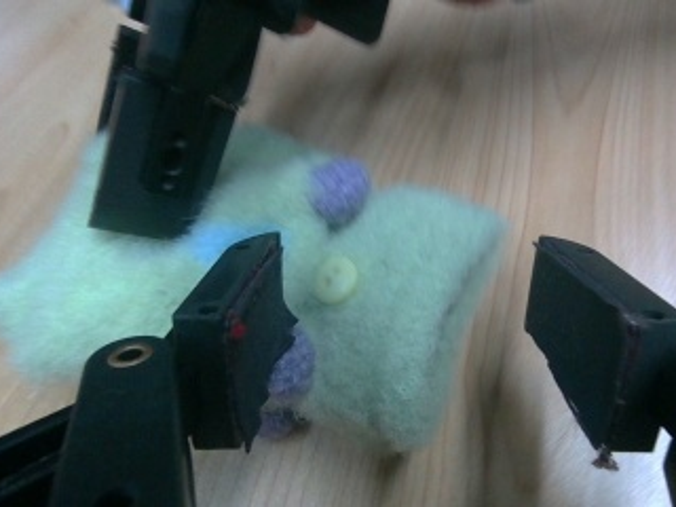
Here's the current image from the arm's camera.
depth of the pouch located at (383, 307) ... 109 mm.
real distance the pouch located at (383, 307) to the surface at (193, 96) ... 63 mm.
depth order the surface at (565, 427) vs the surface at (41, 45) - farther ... The surface at (41, 45).
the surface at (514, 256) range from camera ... 133 mm.
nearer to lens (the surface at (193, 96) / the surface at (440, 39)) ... The surface at (193, 96).
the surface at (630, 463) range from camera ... 98 mm.
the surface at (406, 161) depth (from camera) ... 163 mm.
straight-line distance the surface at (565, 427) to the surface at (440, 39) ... 164 mm.
